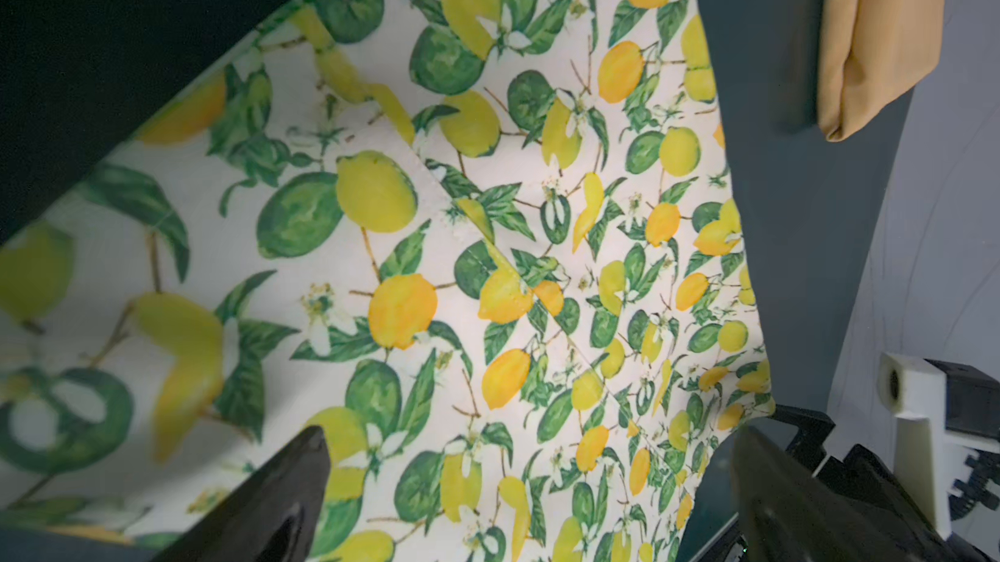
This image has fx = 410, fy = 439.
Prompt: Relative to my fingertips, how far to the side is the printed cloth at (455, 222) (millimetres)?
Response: From here, 22 mm to the left.

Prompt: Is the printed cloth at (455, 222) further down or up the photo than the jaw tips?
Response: In the photo, the printed cloth at (455, 222) appears further up.

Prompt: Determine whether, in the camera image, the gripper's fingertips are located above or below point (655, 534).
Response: In the camera image, the gripper's fingertips are above point (655, 534).

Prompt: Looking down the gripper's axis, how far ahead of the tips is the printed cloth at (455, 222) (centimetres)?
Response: 5.7 cm or so.

